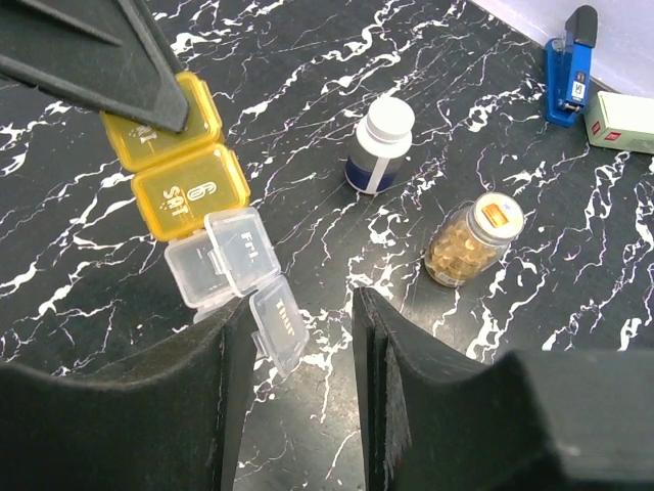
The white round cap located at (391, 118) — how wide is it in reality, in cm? 3.8 cm.
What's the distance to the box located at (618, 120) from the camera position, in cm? 44.4 cm.
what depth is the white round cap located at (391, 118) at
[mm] 331 mm.
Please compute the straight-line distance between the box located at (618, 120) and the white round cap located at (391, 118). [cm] 29.7 cm.
